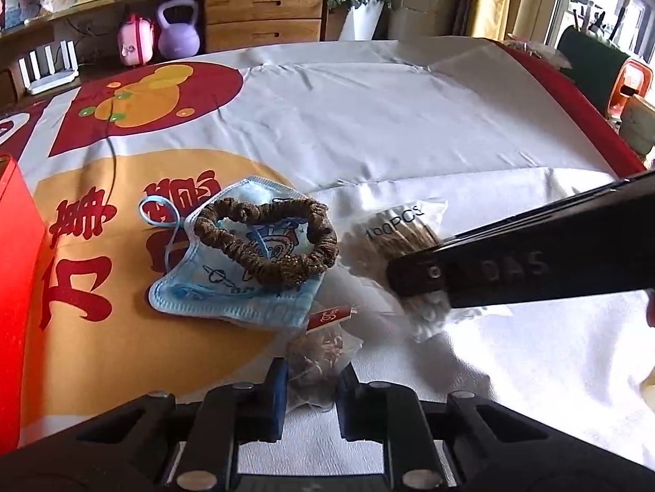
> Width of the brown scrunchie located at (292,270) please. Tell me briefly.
Maybe 7.0 cm.
